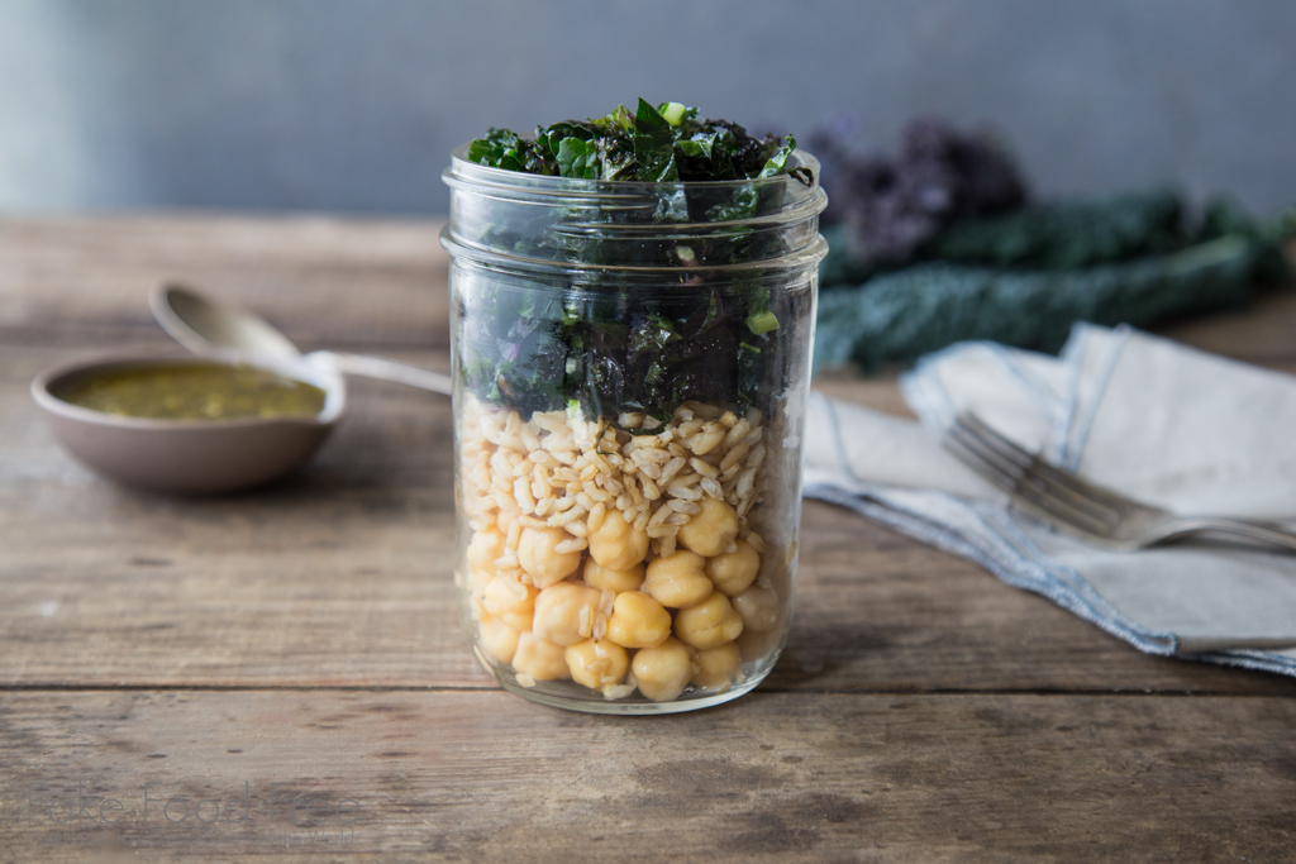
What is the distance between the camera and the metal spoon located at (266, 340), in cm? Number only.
58.5
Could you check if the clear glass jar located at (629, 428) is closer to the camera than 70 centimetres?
yes
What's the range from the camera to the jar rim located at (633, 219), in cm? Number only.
34.7
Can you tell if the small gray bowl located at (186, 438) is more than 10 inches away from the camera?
yes
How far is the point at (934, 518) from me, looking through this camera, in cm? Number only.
47.9
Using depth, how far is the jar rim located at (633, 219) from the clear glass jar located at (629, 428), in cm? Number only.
4.9
